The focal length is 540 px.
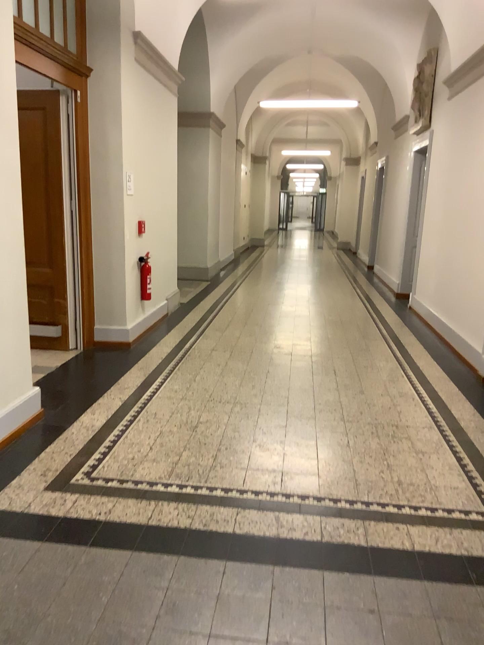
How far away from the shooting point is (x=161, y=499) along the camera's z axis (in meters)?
2.69

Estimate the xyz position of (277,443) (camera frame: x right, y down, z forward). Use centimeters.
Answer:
(23, 80, 335)

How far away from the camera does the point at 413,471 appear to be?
121 inches

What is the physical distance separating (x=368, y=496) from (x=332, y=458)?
0.42m

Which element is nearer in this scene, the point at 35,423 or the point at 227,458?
the point at 227,458

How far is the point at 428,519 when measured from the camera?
102 inches

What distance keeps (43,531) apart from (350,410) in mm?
2295

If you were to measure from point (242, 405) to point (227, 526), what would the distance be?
150cm

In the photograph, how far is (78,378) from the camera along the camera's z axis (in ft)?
14.5

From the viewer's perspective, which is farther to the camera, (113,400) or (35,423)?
(113,400)

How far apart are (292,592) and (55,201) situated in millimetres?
4082

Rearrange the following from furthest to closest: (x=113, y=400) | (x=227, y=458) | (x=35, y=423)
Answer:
(x=113, y=400), (x=35, y=423), (x=227, y=458)

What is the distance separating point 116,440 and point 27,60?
9.21ft

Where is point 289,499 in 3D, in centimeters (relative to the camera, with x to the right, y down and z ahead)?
(25, 94, 273)

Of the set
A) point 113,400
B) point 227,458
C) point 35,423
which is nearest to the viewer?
point 227,458

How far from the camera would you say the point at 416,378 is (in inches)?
184

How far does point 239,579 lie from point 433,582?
782mm

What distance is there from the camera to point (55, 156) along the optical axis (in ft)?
16.3

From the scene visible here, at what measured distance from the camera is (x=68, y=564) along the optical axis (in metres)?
2.19

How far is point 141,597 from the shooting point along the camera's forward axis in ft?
6.62

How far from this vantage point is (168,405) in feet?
12.8

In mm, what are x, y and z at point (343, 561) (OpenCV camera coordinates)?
(429, 1038, 2256)
